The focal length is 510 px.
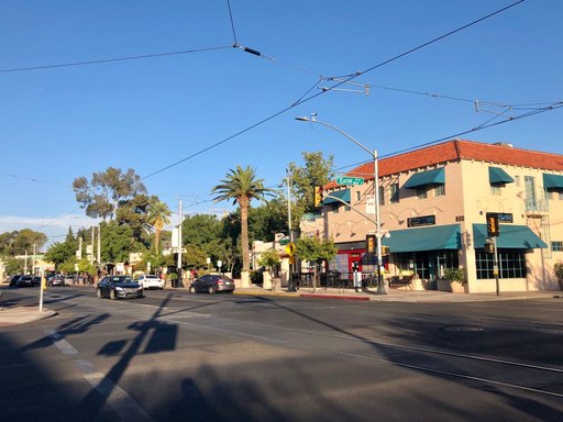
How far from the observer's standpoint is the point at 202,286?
4016cm

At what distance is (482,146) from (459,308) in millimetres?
17842

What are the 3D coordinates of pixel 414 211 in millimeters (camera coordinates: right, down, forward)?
(9293, 42, 35597)

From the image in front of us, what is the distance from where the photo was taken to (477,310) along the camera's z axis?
2001 centimetres

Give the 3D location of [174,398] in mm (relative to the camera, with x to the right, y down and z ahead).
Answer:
(-1491, 2611, 7162)

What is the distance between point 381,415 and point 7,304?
28344 millimetres

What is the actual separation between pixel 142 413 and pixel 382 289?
2607 cm

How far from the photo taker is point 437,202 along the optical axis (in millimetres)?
33816

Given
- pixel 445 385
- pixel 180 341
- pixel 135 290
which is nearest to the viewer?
pixel 445 385

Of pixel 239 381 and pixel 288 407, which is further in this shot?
pixel 239 381

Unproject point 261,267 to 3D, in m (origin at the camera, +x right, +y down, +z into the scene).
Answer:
(-2.29, 6.42, 57.96)

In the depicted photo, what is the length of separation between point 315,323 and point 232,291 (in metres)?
24.7

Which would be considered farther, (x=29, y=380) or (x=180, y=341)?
(x=180, y=341)

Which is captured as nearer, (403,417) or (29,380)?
(403,417)

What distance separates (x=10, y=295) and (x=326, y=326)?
36.7 meters

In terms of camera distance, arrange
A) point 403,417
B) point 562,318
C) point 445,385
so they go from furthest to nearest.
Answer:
point 562,318
point 445,385
point 403,417

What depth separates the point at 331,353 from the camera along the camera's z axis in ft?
34.9

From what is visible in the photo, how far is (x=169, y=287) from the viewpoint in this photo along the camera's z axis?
55956 mm

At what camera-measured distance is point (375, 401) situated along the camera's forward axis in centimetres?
676

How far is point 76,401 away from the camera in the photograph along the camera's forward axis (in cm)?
708

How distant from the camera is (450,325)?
586 inches

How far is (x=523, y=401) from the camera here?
6632mm

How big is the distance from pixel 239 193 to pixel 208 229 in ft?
68.5
